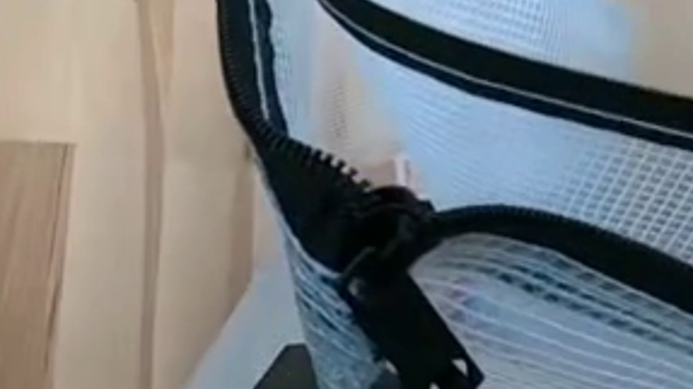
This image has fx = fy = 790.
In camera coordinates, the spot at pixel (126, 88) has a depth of 38.4 centimetres.
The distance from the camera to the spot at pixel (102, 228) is 35.9 centimetres.
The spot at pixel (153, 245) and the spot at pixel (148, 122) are 6.3 centimetres apart.
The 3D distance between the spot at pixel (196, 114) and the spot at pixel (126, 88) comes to 3.8 centimetres.
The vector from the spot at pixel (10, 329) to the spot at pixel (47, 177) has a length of 7.5 centimetres.
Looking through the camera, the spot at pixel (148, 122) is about 38.0 centimetres away.
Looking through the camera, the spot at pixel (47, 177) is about 36.4 centimetres away.
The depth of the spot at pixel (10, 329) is 33.8 centimetres.
